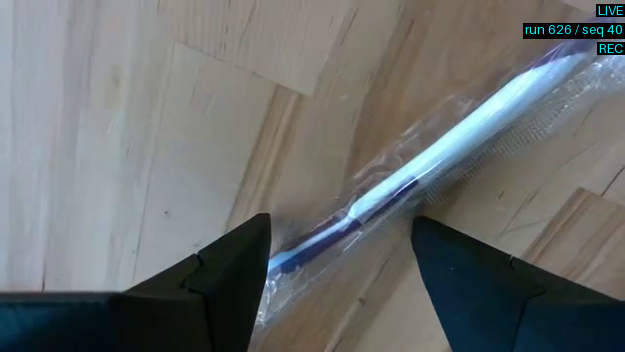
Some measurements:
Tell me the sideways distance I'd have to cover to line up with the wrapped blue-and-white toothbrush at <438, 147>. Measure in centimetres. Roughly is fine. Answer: 2 centimeters right
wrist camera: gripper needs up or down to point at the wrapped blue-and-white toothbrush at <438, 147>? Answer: up
